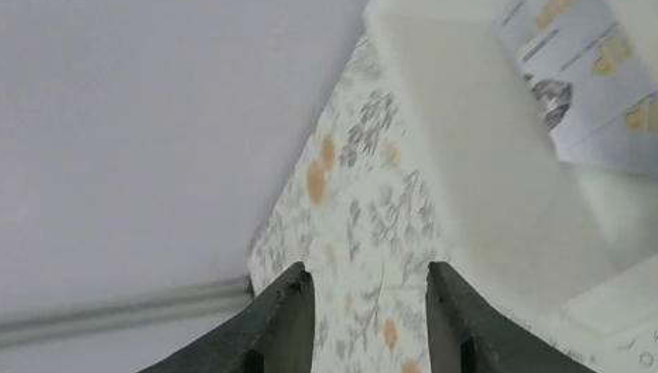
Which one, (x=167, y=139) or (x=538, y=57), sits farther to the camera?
(x=167, y=139)

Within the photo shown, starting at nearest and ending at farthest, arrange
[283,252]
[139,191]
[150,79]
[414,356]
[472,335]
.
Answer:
[472,335] → [414,356] → [150,79] → [139,191] → [283,252]

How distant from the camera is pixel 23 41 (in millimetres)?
387

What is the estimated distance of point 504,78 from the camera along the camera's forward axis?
0.291 metres

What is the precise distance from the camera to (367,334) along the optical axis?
0.480 metres

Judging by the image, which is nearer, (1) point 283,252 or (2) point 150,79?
(2) point 150,79

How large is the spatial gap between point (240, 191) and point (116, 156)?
14.2cm

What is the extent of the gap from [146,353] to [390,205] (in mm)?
449

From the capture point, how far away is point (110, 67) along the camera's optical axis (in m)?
0.425

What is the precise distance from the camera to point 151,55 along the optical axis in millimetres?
428

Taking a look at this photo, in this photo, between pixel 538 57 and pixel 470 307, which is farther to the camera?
pixel 538 57

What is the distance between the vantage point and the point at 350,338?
50.9 cm

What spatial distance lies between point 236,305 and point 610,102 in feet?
2.094

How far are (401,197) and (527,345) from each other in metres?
0.331

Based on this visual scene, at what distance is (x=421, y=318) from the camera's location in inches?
16.03

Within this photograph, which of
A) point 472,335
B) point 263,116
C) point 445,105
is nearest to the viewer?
point 472,335

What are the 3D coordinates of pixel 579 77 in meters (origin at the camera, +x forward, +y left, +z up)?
(0.263, -0.111, 0.048)

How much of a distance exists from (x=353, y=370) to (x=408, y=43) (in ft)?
1.035

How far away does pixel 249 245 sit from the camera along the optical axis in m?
0.728

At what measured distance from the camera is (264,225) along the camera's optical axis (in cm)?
68.5

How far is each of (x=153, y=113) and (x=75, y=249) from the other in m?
0.212

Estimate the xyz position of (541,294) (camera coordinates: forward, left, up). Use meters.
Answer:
(0.241, -0.086, -0.044)

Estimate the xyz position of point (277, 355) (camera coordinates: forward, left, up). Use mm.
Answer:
(98, 8, -27)
